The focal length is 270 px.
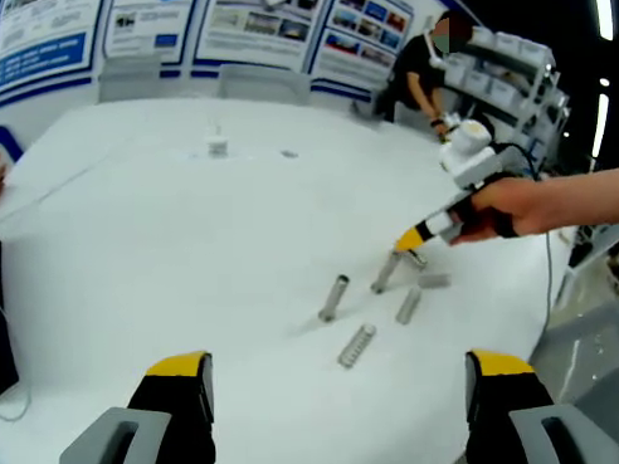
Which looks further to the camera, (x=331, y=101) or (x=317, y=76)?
(x=331, y=101)

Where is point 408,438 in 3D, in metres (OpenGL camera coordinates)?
(0.080, -0.180, -0.169)

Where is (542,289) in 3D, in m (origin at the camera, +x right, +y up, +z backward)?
(0.495, -0.127, -0.400)

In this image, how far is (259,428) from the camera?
0.532 ft

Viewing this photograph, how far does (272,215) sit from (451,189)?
1.954 feet

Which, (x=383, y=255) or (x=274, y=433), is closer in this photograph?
(x=274, y=433)

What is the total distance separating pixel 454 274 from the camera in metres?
0.374

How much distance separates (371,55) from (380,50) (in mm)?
124

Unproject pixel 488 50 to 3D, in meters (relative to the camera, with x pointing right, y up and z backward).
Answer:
(1.648, 1.747, -1.666)

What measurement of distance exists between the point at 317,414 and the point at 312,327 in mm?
89

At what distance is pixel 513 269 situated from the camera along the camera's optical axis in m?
0.435

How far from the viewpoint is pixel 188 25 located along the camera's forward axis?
1.374m

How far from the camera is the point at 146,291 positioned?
0.232 meters

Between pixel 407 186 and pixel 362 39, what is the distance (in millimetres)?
2234

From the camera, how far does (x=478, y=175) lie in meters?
0.262

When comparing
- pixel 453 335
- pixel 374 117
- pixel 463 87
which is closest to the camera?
pixel 453 335

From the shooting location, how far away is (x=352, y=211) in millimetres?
452

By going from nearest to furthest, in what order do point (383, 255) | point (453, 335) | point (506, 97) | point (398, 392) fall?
point (398, 392) → point (453, 335) → point (383, 255) → point (506, 97)

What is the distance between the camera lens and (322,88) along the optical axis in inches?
88.75

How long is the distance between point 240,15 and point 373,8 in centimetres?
124.4

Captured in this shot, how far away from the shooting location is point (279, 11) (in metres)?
1.588

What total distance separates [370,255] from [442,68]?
4.821 feet

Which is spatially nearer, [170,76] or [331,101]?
[170,76]
